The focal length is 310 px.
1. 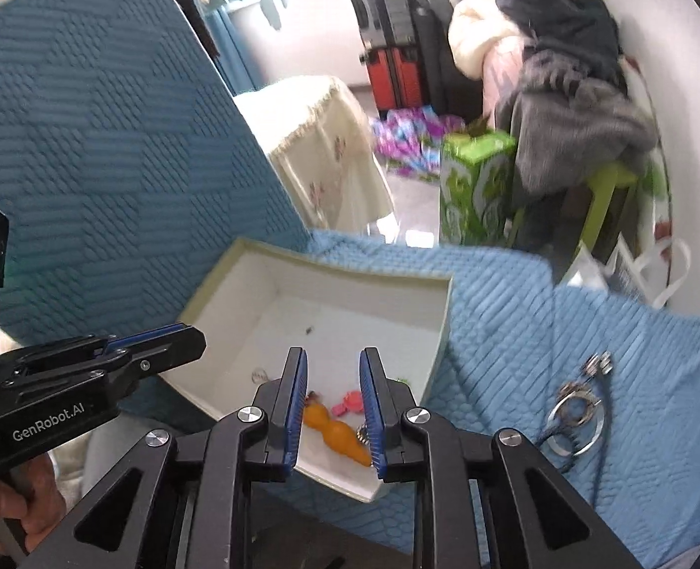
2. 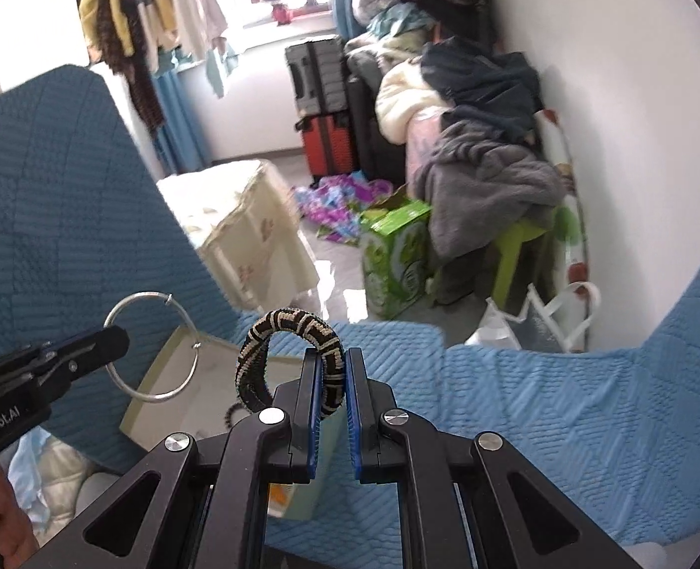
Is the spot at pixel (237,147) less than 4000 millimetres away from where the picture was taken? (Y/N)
Y

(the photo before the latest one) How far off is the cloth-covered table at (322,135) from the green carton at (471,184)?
350 millimetres

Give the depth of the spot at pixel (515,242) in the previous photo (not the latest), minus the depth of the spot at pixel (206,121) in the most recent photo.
-1129 millimetres

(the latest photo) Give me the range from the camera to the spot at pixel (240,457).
61 millimetres

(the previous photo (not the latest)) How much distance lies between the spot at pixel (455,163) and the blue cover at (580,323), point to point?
481 millimetres

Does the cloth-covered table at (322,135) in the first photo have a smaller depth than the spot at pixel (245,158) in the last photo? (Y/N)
Y

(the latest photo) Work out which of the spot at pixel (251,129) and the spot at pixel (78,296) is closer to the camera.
the spot at pixel (78,296)

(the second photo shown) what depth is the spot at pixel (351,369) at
109 millimetres

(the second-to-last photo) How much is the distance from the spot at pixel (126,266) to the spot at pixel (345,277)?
206 millimetres

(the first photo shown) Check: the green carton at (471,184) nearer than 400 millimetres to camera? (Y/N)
N

